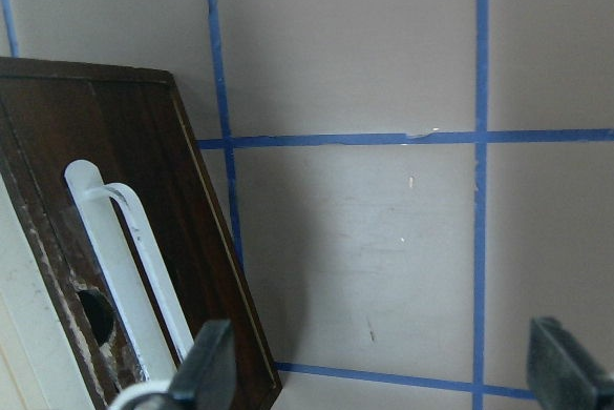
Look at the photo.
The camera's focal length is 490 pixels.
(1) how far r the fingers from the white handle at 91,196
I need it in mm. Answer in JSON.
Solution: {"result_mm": 252}
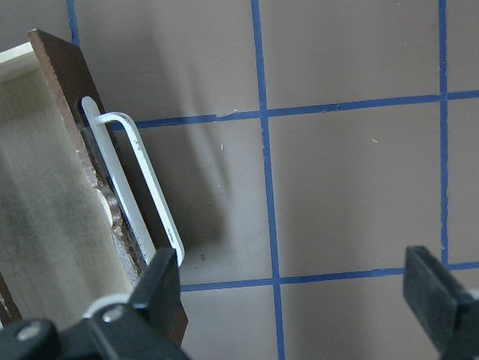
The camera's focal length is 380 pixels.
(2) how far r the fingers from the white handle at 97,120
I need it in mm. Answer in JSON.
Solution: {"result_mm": 259}
